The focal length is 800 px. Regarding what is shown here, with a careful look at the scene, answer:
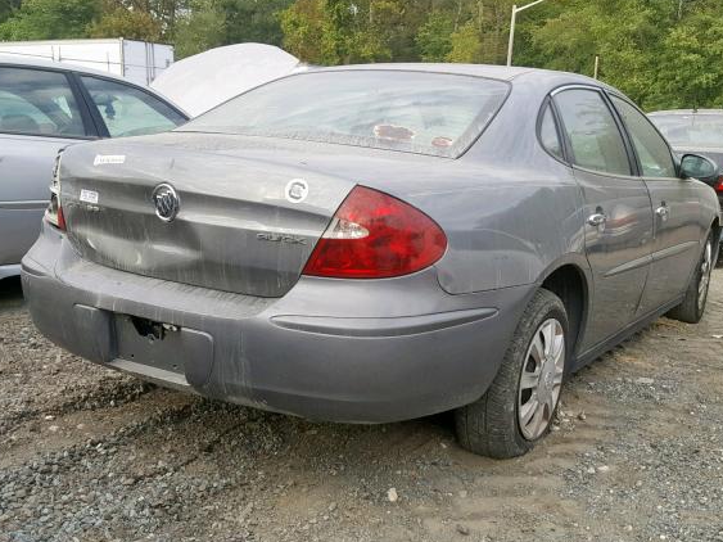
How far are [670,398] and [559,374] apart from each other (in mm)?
936

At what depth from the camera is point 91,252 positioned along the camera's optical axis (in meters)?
2.84

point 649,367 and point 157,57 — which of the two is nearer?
point 649,367

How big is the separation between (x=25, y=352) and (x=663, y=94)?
2607 centimetres

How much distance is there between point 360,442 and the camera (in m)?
3.11

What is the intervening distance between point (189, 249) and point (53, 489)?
928mm

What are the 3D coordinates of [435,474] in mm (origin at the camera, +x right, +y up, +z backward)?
(270, -738, -2895)

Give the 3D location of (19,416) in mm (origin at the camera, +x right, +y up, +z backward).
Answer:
(-1363, -582, -3201)

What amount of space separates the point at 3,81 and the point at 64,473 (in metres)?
2.99

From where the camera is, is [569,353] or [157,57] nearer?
[569,353]

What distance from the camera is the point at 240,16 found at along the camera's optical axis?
6774cm

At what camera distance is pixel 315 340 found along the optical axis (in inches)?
90.7

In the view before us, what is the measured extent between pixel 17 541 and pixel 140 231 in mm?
1003

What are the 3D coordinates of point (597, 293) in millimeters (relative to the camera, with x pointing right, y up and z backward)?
(1008, -96, -3386)

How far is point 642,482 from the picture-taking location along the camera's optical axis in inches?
115

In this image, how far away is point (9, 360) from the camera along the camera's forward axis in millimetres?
3898

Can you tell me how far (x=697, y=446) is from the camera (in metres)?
3.27

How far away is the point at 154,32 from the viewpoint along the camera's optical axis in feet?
197

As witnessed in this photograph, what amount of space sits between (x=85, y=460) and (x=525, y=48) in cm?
5681

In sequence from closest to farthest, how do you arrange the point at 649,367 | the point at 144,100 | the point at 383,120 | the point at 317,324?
1. the point at 317,324
2. the point at 383,120
3. the point at 649,367
4. the point at 144,100

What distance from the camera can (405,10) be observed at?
180 ft

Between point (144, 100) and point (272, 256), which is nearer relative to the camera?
point (272, 256)

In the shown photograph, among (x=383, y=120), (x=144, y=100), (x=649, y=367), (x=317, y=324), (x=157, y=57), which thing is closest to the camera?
(x=317, y=324)
